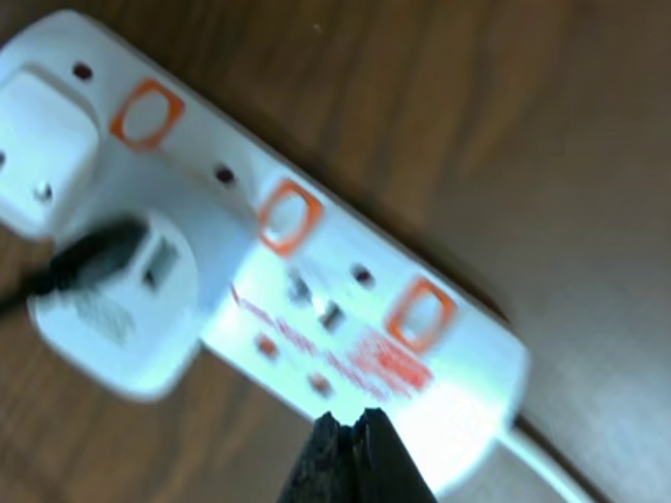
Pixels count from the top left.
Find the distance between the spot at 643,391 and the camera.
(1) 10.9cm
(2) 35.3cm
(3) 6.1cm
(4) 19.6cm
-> 4
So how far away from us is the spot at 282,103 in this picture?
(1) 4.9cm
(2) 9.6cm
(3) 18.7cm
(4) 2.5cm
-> 3
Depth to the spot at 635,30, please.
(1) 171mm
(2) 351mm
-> 1
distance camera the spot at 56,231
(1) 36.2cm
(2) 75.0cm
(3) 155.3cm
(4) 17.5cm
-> 4
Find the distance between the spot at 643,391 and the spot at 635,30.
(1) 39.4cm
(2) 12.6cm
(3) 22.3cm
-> 2
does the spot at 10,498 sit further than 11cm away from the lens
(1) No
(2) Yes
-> 2
